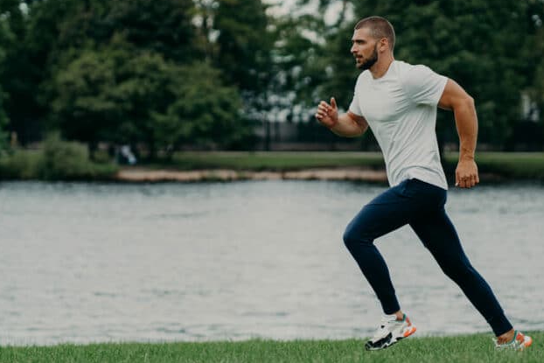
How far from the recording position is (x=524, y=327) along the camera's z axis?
62.8ft

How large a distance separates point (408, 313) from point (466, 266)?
40.5 ft

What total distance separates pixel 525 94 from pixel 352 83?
9.06m

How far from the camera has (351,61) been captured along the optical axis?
62.9 meters

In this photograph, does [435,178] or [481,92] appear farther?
[481,92]

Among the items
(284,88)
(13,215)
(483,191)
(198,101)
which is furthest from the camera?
(284,88)

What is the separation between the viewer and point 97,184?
198ft

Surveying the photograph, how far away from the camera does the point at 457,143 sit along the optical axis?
2716 inches

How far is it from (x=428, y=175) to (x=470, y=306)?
14400mm

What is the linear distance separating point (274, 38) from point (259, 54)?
199cm

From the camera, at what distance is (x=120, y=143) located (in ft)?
226

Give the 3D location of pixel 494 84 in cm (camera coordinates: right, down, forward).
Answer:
(1157, -505, 6188)

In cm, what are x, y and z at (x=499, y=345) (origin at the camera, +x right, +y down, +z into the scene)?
(165, 119, 867)

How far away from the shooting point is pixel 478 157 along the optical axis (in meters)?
66.9

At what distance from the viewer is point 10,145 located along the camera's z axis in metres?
64.2

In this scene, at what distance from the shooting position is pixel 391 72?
8.29 meters

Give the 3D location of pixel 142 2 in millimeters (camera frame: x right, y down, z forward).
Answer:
(-7310, -10160, 67415)

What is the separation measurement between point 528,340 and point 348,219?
104 feet

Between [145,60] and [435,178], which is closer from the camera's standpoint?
[435,178]

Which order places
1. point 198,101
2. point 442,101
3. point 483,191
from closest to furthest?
point 442,101 < point 483,191 < point 198,101

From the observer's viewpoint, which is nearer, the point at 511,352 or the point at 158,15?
the point at 511,352

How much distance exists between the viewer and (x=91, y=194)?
177ft

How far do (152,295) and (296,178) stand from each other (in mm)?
40664
